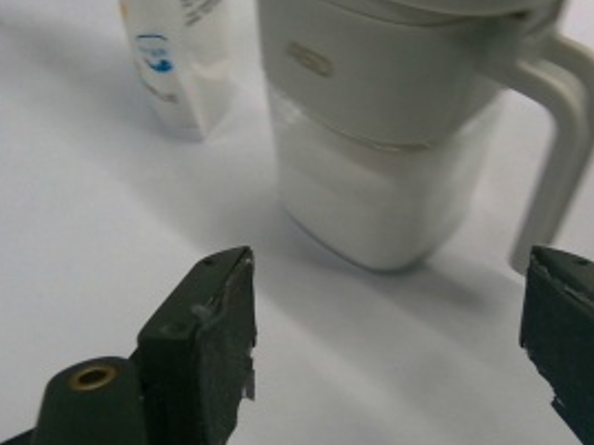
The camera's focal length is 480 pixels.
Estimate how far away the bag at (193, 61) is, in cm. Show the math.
Actual size ≈ 4.3 cm
Endpoints: (133, 65), (228, 60)
Size in the image = √((228 − 133)² + (65 − 60)²) = 95 px
Depth = focal length × actual size ÷ size in the image = 480 × 4.3 ÷ 95 = 21.7 cm
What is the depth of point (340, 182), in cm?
16.3
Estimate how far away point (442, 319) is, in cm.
18.3
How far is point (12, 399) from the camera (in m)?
0.159
